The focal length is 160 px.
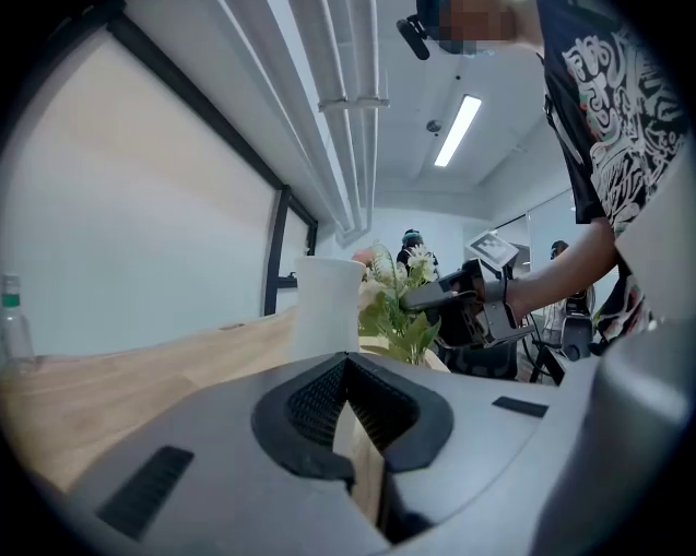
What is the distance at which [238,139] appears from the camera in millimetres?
723

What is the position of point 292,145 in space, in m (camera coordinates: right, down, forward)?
(-0.362, -0.861, 0.865)

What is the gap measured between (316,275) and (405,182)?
12.749 ft

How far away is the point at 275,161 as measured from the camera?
1009 millimetres

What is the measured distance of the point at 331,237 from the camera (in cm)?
223.9

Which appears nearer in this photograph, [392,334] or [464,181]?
[392,334]

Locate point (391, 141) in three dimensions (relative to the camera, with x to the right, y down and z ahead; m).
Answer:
(0.747, -2.322, 2.265)

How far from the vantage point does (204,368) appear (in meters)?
0.261

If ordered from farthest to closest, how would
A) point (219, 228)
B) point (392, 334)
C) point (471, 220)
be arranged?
point (471, 220) → point (219, 228) → point (392, 334)

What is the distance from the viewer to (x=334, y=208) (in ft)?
7.468

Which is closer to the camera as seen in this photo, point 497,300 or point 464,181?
point 497,300

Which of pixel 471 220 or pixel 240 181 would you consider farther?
pixel 471 220

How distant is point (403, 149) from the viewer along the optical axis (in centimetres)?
240.3

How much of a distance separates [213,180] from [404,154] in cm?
311.8

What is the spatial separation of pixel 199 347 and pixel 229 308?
0.739m

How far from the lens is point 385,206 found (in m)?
3.219

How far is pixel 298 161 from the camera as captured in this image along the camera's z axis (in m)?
1.020

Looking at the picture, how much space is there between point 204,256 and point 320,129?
1.158 m

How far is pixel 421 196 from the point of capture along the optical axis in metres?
3.117

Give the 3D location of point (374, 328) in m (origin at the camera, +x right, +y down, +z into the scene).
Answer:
(0.036, 0.068, 0.217)

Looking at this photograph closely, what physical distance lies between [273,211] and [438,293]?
4.936ft

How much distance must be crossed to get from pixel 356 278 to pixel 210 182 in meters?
1.061

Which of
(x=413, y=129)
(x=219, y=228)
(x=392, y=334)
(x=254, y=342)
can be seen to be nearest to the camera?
(x=392, y=334)
